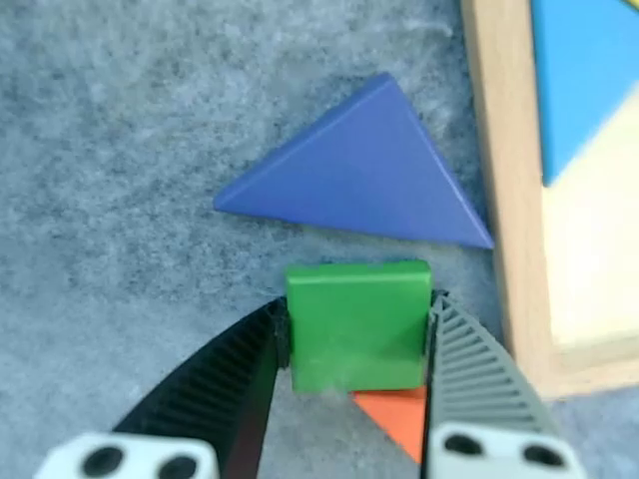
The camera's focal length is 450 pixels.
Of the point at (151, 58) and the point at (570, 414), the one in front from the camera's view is the point at (151, 58).
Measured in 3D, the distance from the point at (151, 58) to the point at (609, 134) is 98 mm.
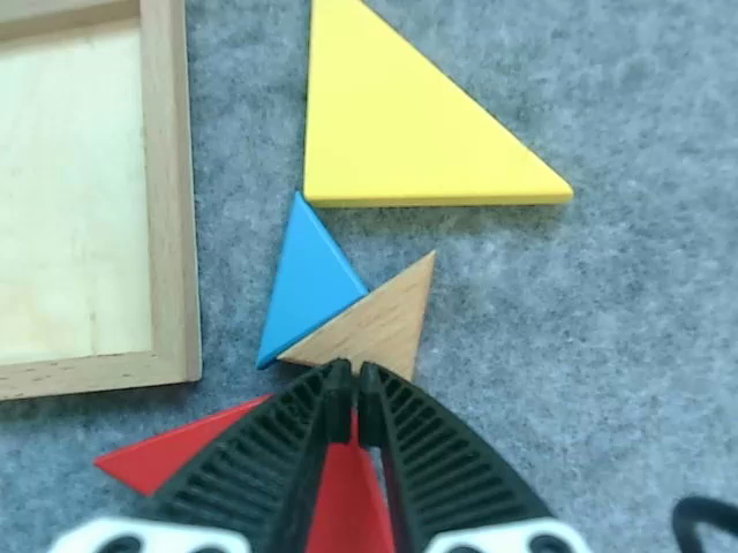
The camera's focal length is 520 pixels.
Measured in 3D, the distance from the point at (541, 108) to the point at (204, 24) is 100 mm.
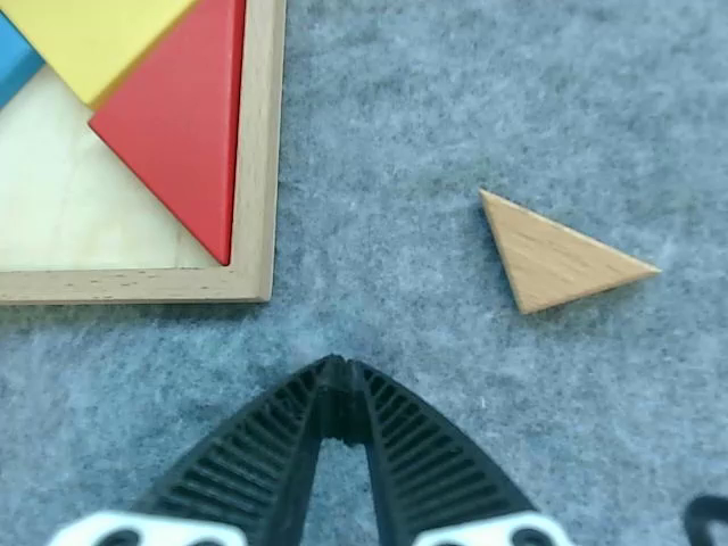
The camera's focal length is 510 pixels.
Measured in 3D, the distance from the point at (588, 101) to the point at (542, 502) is 104 mm.
